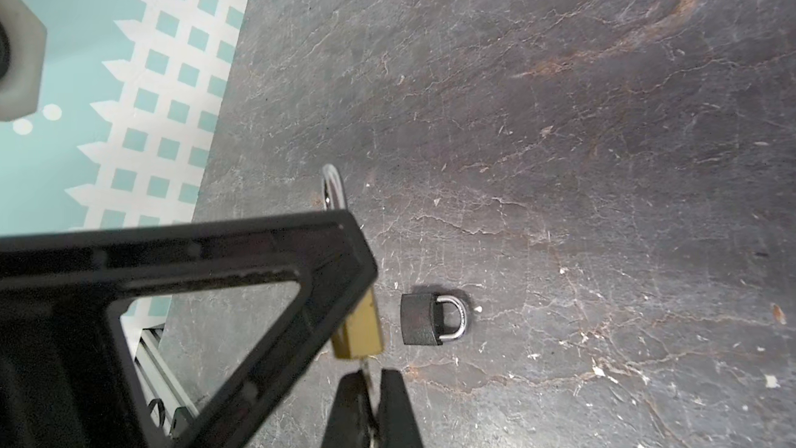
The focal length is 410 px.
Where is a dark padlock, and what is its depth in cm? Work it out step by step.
Pixel: (421, 317)
Edges: (400, 319), (467, 319)
Size in the image = 467 - 400 = 67 px
Real size: about 4.5 cm
Distance from the camera = focal length * real size / size in the image = 410 * 4.5 / 67 = 27.5 cm
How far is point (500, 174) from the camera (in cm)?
26.9
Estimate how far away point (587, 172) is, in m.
0.23
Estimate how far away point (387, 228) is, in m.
0.33
